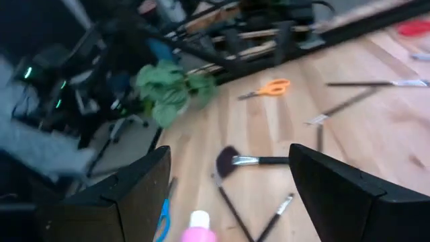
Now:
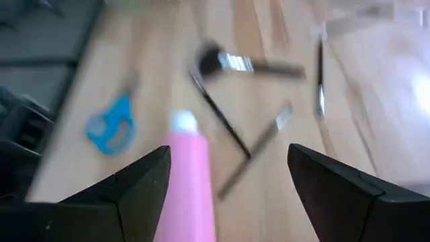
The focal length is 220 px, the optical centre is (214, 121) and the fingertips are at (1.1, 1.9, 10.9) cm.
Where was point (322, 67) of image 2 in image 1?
[321, 150]
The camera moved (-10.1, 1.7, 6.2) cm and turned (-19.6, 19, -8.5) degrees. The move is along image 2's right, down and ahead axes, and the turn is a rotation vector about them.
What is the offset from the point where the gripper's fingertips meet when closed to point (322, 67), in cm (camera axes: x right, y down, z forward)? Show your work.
In image 1: (321, 150)
Lens distortion: small
Without the rotation = (321, 150) rotated by (19.6, -19, 8.5) degrees = (241, 83)
Shift in x = 241 - 322 = -81 px
Pixels from centre = 241 - 214 = 27 px
Depth = (focal length × move right - pixels from centre × move ahead) / shift = (220 × (-10.1) - 27 × 6.2) / (-81) = (-2222 - 167.4) / (-81) = -2389.4 / (-81) = 29.5 cm
Right of the camera = (x - centre x) × depth / focal length = (322 - 214) × 29.5 / 220 = 14.5 cm
Down from the camera = (y - centre y) × depth / focal length = (67 - 121) × 29.5 / 220 = -7.2 cm
Offset = (right, down, depth) - fingertips = (14.5, -7.2, 29.5) - (1.1, 1.9, 10.9) = (13.4, -9.1, 18.6) cm
Between the fingers? no
